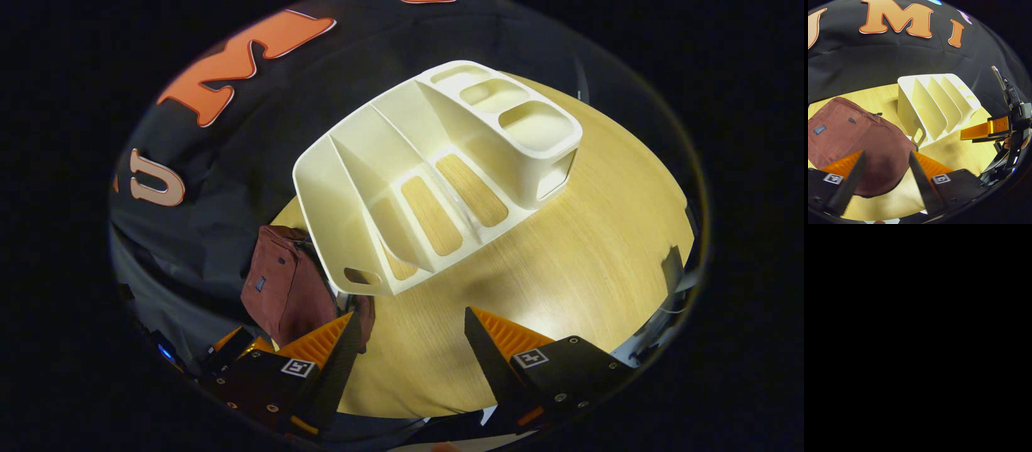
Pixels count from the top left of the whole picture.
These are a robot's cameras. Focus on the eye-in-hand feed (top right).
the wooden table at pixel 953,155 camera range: 40.8 cm
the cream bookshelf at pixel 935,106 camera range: 35.8 cm
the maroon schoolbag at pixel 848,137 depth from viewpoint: 26.6 cm
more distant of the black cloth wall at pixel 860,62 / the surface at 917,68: the surface at 917,68
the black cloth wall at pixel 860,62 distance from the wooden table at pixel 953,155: 66.9 cm
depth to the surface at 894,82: 61.4 cm
